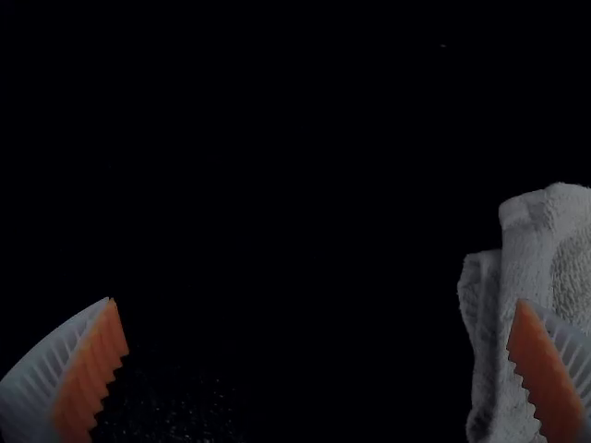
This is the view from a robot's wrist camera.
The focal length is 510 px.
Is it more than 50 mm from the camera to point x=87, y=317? yes
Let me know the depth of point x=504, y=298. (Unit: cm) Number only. 14.7
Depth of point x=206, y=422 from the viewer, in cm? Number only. 17.8
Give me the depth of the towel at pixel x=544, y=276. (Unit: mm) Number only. 146
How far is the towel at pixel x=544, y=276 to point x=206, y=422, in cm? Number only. 13.3
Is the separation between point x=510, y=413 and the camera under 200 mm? yes
